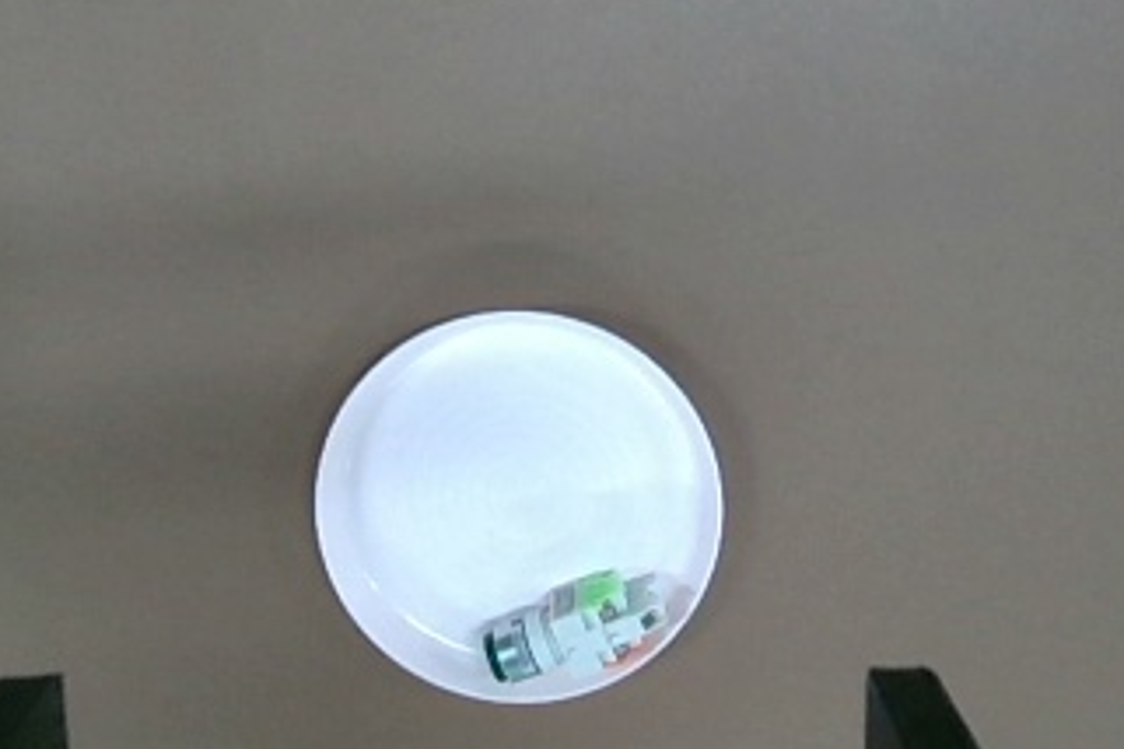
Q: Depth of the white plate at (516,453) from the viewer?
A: About 615 mm.
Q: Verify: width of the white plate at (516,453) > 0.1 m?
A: Yes.
